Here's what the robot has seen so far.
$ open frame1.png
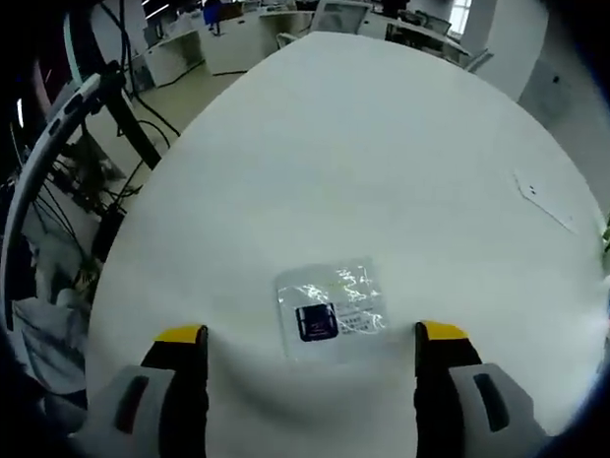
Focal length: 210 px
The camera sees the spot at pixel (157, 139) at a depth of 51.5 inches.
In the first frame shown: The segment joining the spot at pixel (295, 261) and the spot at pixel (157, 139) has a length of 73.4 inches.
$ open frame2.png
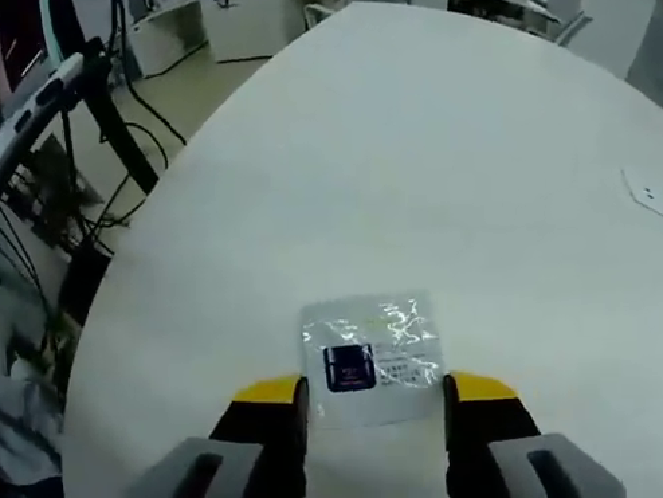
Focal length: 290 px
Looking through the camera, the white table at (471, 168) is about 7.5 inches away.
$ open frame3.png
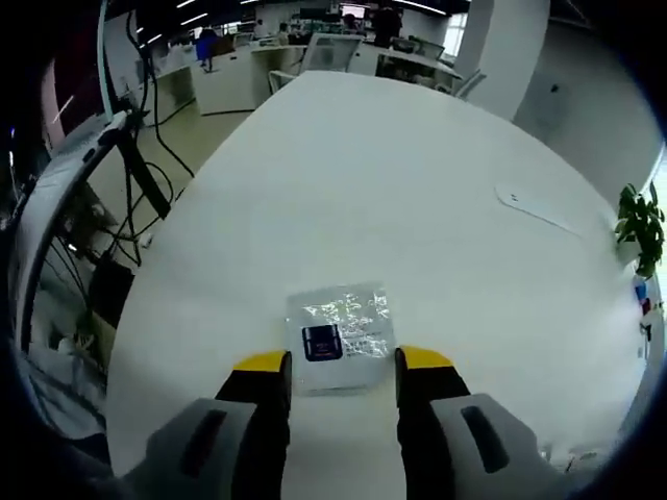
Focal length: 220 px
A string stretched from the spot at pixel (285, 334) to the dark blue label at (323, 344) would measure 2.1 inches.
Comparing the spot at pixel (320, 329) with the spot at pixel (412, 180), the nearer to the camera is the spot at pixel (320, 329).
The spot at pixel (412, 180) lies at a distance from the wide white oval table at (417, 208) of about 2.0 inches.
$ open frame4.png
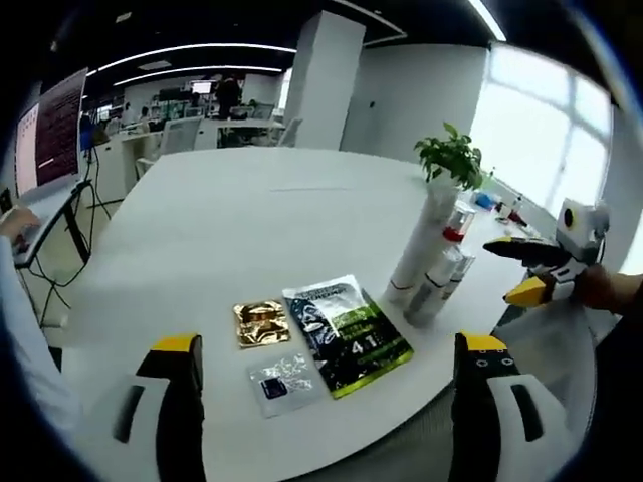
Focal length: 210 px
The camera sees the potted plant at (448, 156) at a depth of 32.6 inches.
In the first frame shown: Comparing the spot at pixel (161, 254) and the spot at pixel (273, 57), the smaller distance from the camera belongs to the spot at pixel (161, 254).
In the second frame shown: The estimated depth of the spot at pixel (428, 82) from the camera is 10.3 inches.
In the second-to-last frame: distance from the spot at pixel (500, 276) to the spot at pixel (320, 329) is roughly 8.1 inches
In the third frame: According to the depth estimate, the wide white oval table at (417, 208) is 9.3 inches from the camera.
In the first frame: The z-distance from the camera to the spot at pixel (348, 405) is 3.8 inches.
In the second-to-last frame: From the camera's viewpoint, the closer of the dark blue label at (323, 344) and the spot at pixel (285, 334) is the dark blue label at (323, 344).
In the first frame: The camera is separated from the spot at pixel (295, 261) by 5.5 inches.
